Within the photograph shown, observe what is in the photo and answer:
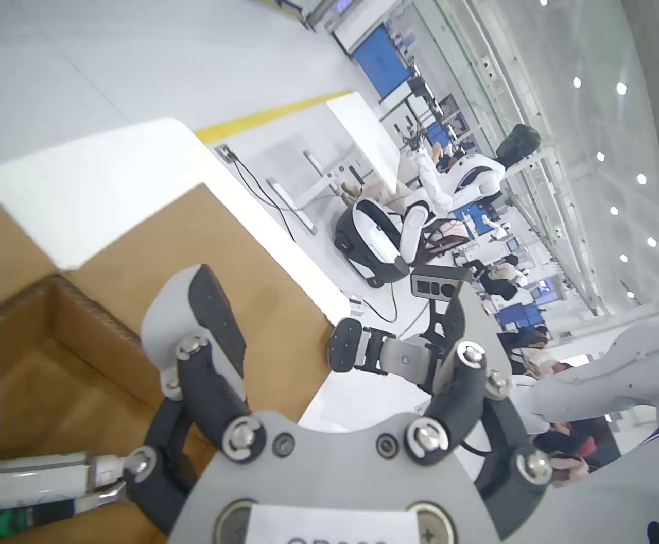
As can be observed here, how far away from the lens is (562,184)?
15.033ft

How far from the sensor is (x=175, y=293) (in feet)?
0.279

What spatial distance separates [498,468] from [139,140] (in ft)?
1.935

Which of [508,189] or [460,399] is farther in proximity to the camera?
[508,189]

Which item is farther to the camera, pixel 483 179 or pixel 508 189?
pixel 508 189

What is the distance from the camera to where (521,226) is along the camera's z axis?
195.10 inches

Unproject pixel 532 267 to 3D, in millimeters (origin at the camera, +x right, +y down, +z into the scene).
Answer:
(3998, -83, 4873)

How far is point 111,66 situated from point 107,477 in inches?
69.45

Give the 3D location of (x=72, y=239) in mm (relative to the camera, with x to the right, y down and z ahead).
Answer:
(-332, -40, 289)

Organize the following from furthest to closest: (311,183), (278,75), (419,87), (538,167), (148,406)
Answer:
(538,167) > (419,87) > (278,75) > (311,183) > (148,406)

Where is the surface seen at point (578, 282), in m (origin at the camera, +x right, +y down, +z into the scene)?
(4.864, 0.219, 4.649)

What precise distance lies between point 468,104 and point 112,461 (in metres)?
6.662

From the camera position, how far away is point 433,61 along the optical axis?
185.96 inches

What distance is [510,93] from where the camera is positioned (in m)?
4.504

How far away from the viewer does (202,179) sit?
48.1 centimetres

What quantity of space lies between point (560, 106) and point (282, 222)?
579.6 centimetres

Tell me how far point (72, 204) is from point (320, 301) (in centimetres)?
46.2

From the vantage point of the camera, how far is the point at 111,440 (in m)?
0.242

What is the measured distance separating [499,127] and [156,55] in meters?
5.960

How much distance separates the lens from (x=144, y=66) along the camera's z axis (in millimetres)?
1262

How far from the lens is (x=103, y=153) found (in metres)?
0.353

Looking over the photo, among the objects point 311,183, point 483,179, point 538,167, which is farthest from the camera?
point 538,167

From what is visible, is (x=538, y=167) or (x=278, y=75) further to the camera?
(x=538, y=167)
